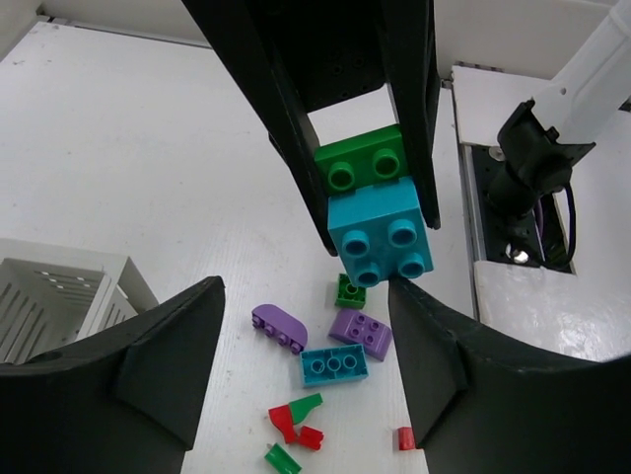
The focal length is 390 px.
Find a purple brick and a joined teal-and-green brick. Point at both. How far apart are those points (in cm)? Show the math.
Purple brick: pixel (353, 328), depth: about 39.5 cm
Joined teal-and-green brick: pixel (369, 158), depth: about 13.4 cm
Gap across the image: about 11.8 cm
Depth gap = 39.5 - 13.4 = 26.1 cm
Total distance = sqrt(gap across the image^2 + depth gap^2) = sqrt(11.8^2 + 26.1^2) = 28.6 cm
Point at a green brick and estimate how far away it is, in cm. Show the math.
Position in the image: (351, 296)
Edge pixels: (338, 290), (365, 293)
Apparent span = sqrt((365 - 338)^2 + (293 - 290)^2) = 27 px
True span: about 3.0 cm
Depth = focal length * true span / apparent span = 390 * 3.0 / 27 = 43.3 cm
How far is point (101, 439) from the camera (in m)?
0.068
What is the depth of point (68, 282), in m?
0.310
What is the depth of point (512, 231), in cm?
49.9
